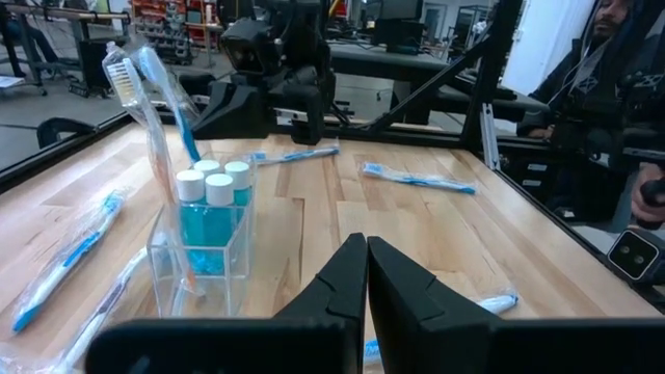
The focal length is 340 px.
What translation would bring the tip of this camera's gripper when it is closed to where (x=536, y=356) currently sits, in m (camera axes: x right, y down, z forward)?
(0.012, -0.001, -0.073)

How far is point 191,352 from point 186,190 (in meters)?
0.171

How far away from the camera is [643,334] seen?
0.116 feet

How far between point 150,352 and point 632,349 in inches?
2.05

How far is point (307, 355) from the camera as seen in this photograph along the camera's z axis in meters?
0.036

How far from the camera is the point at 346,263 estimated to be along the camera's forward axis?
0.084 m

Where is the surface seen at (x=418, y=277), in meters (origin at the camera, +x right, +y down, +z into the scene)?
(0.019, 0.020, 0.075)

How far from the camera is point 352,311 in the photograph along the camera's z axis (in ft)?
0.200

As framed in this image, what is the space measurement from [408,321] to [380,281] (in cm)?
2.0

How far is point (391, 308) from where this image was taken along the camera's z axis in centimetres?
7.6

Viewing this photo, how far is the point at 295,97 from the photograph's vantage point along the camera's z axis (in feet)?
0.875

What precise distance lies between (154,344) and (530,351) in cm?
4.1

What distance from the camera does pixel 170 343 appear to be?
0.117 feet

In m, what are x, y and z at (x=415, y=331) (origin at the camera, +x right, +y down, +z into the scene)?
(0.015, 0.026, 0.061)

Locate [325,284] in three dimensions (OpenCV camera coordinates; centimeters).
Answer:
(-0.2, 2.0, 7.2)

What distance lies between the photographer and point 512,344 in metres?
0.036

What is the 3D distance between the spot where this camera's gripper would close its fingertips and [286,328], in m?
0.076

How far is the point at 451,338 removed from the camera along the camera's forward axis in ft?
0.155

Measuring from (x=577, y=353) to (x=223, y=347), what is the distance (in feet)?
0.125
